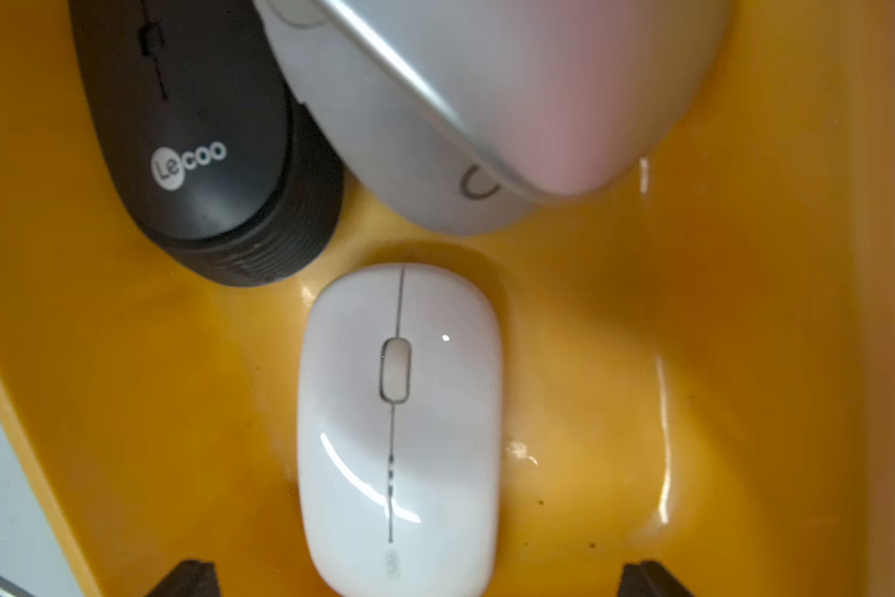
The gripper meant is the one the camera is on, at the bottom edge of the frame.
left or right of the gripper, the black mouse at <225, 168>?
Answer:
Left, that's it.
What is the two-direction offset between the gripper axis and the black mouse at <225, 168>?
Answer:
It's 5.2 cm left and 6.3 cm up.
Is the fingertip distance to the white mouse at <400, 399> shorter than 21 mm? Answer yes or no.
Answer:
no
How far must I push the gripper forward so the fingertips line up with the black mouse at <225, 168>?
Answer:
Close to 6.2 cm.
